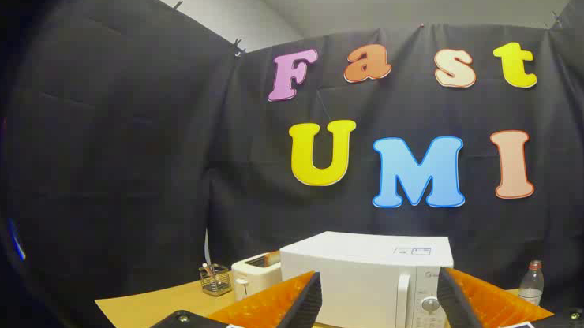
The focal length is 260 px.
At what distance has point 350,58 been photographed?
116.3 centimetres

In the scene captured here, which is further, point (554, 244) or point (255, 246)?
point (255, 246)

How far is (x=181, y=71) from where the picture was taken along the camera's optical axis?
1220 millimetres

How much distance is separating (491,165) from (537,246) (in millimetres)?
409

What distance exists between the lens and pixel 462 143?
809mm

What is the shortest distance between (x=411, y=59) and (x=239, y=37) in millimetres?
1816

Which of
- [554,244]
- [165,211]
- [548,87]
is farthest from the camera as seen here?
[165,211]

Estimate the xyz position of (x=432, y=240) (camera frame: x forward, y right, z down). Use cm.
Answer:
(58.0, 35.6, 23.9)

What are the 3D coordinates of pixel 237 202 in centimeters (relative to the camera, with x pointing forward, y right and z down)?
(126.6, -27.8, 21.0)

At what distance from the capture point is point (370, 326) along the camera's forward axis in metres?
0.461

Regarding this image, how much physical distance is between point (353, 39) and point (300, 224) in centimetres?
107.8

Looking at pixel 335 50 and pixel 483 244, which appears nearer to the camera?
pixel 483 244

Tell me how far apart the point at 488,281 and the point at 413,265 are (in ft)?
1.841

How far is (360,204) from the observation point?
0.966 metres

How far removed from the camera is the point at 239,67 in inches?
59.37

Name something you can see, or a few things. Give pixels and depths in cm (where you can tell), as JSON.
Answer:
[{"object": "clear bottle", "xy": [532, 282]}, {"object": "white microwave", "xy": [367, 281], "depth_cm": 46.9}, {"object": "small wire holder", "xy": [215, 279]}, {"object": "white toaster", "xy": [255, 273], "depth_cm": 64.4}]

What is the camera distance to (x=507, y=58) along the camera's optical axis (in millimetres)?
762

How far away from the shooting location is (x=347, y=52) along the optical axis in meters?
1.185
